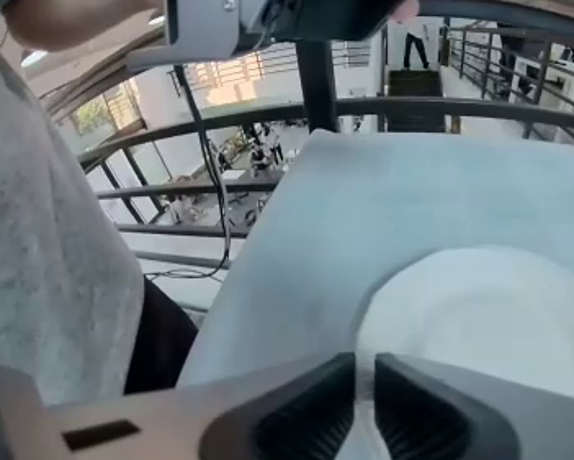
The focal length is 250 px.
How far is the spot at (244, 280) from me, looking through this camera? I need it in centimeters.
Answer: 19.1 cm
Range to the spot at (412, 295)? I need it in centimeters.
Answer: 12.8 cm
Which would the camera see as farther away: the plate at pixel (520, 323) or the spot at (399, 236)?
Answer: The spot at (399, 236)
